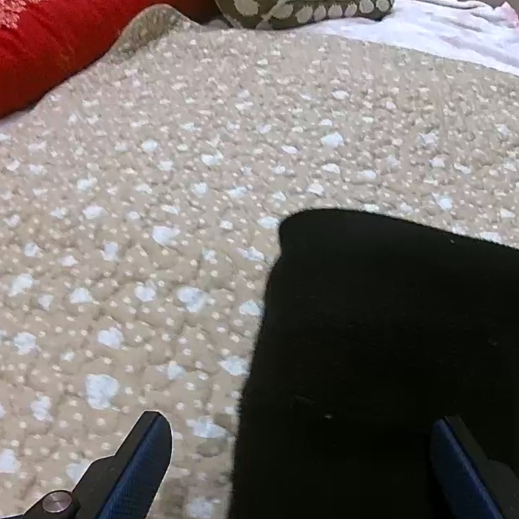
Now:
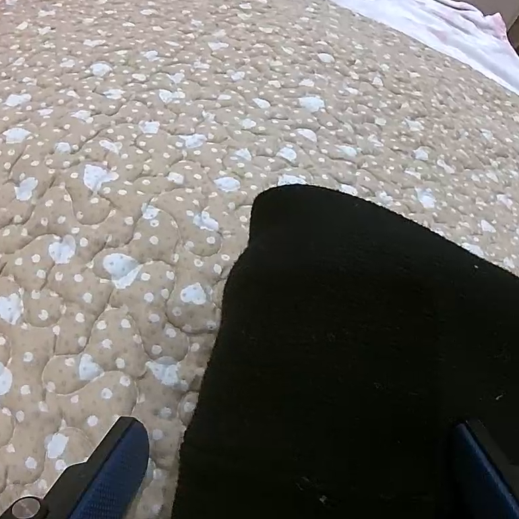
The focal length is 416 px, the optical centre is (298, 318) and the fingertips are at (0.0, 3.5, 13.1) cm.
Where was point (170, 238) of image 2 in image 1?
[226, 270]
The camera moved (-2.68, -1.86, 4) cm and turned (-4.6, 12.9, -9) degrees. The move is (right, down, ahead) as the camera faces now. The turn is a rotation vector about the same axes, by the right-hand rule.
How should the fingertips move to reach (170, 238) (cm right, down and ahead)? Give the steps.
Match in image 1: (226, 270)
Lens distortion: too large to triangulate
Depth by eye ≈ 15.8 cm
Right of the camera ≈ -5.1 cm
Down from the camera ≈ -3.2 cm
Offset = (right, down, depth) - fingertips = (-5.1, -3.2, 15.8) - (0.0, 3.5, 13.1) = (-5.1, -6.7, 2.7) cm
Is that point where the fingertips would close? no
